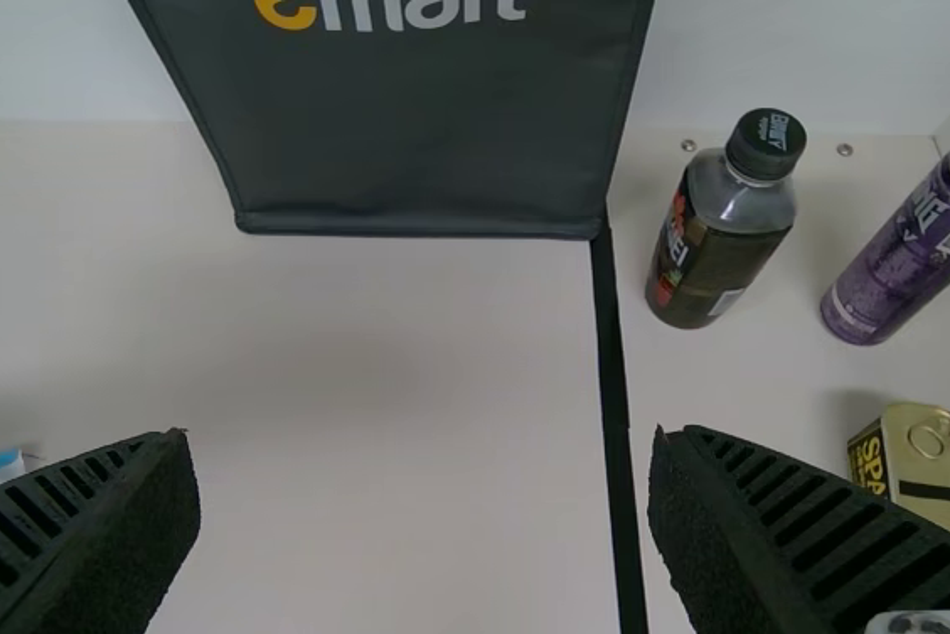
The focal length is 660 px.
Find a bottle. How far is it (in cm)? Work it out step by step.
Position in the image: (730, 218)
Opposite edges: (674, 197), (782, 240)
Size in pixels = √((782 - 674)² + (240 - 197)²) = 116 px
Physical size ≈ 7.2 cm
Depth = focal length × physical size / size in pixels = 660 × 7.2 / 116 = 41.0 cm
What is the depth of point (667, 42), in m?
0.53
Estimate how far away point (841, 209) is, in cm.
56.6
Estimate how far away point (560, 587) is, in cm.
42.8
